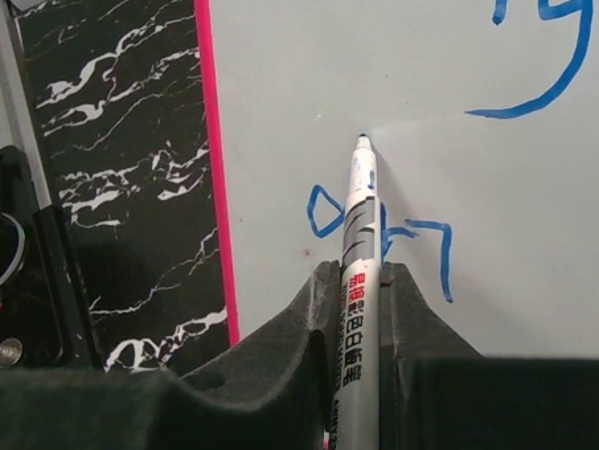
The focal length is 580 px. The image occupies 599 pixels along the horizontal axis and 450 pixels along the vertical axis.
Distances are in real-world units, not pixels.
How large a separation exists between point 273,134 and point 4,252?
11.42 inches

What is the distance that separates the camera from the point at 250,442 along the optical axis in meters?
0.049

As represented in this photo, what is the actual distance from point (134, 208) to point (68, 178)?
7.1cm

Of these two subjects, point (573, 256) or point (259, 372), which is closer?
point (259, 372)

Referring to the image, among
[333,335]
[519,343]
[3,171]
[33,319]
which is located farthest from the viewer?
[3,171]

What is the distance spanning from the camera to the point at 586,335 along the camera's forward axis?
0.179 m

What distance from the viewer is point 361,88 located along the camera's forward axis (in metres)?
0.180

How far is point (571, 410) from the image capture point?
0.100 ft

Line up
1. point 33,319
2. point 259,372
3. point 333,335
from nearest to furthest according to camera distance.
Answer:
point 259,372, point 333,335, point 33,319

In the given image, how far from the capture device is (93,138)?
0.483m

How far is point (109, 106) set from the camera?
49.2cm

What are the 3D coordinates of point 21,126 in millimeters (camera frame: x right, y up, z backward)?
(-229, 83, -518)

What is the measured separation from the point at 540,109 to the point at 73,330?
1.148 ft

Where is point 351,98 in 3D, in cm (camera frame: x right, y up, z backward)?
(1.7, 4.1, -18.4)

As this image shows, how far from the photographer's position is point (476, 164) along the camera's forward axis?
171 mm

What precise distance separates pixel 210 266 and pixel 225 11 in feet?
0.752

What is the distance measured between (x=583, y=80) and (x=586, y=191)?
0.109 ft

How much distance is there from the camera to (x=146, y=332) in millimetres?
393

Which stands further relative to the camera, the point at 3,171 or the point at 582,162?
the point at 3,171

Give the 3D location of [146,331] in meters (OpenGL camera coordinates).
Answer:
(-0.097, -0.069, -0.394)

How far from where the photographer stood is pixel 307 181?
0.214m

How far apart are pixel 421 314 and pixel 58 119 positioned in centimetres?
46.9

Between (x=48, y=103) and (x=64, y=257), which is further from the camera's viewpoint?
(x=48, y=103)
